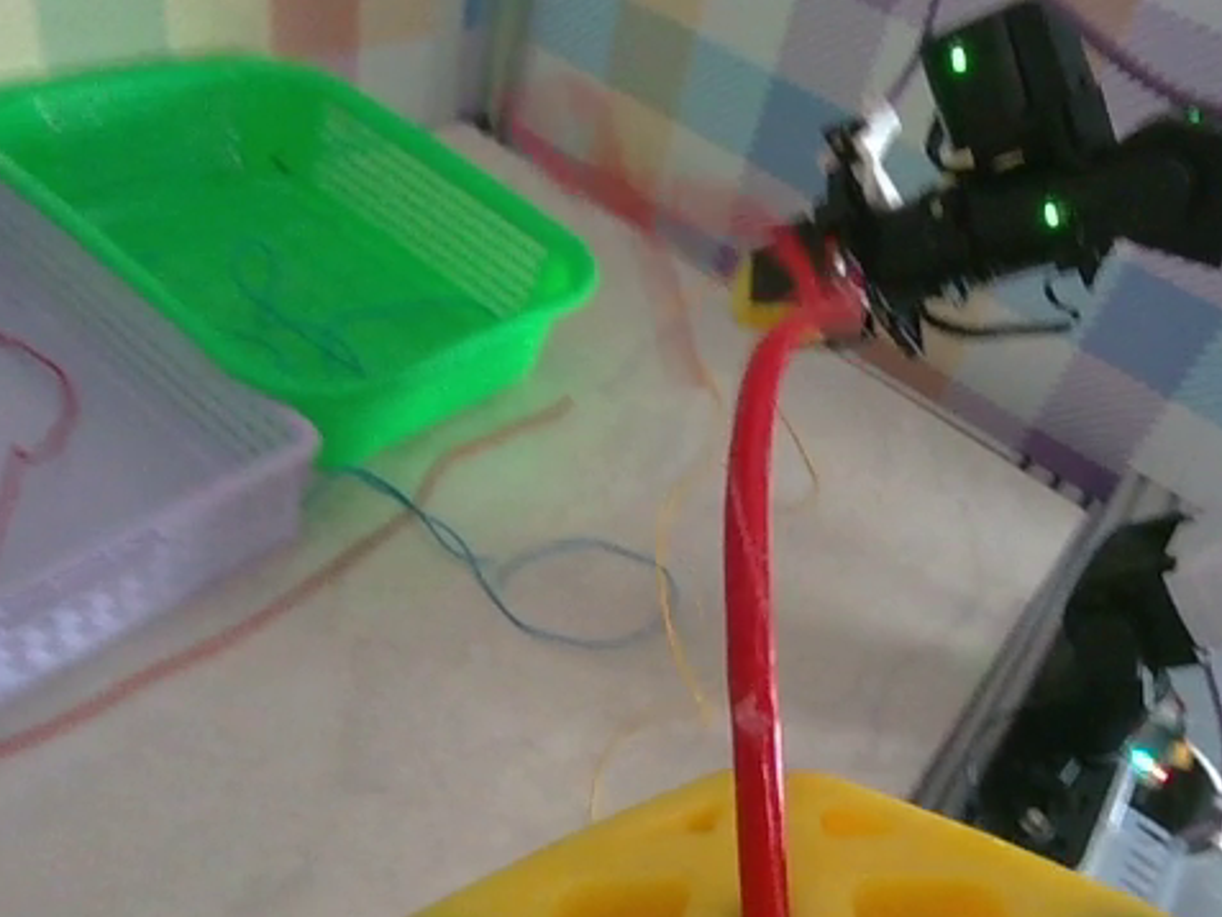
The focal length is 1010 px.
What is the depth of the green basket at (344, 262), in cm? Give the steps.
Actual size ≈ 35.7 cm
Opposite edges: (127, 66), (494, 390)
Apparent size = √((494 - 127)² + (390 - 66)²) = 490 px
Depth = focal length × actual size / apparent size = 1010 × 35.7 / 490 = 73.6 cm
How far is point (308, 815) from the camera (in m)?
0.46
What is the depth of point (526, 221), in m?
0.72
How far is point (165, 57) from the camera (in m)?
0.74
